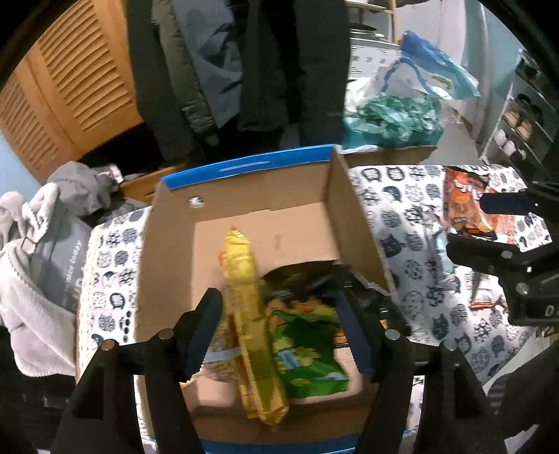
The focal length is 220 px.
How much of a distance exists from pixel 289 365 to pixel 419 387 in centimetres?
18.0

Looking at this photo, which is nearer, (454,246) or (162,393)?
(162,393)

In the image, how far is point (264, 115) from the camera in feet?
1.622

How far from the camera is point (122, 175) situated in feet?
2.195

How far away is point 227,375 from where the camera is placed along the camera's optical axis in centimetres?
17.5

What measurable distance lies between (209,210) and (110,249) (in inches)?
9.57

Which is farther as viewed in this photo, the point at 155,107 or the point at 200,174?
the point at 155,107

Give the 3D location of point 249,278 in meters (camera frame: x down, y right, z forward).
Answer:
(0.045, -0.030, 0.217)

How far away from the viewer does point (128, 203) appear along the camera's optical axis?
69.1 centimetres

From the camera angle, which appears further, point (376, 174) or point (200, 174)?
point (376, 174)

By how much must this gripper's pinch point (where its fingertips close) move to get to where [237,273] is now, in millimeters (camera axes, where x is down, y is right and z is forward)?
(5, -42, 87)

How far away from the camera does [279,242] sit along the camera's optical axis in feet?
0.996

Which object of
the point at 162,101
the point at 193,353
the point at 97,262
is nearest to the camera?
the point at 193,353

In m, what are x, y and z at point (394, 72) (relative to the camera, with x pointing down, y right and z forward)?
(-0.427, 0.306, 0.376)

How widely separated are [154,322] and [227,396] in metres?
0.131

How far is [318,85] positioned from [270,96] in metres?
0.176

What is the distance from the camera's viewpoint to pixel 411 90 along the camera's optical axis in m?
0.382

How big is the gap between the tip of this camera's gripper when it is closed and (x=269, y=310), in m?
0.071

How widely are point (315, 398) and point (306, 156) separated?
29.0 centimetres

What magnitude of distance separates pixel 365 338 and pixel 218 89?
1.760ft

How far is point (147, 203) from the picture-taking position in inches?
29.98

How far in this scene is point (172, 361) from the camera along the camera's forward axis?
6.1cm

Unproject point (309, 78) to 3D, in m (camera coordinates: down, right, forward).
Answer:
(-0.306, 0.061, 0.331)

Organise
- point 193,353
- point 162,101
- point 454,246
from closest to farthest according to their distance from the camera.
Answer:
point 193,353
point 454,246
point 162,101

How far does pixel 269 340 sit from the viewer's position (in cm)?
18.4

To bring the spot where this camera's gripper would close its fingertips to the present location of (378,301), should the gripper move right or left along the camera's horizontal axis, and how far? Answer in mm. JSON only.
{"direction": "right", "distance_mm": 71}

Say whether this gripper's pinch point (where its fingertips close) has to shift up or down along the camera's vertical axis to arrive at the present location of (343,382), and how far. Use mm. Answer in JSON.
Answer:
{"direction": "down", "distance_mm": 83}
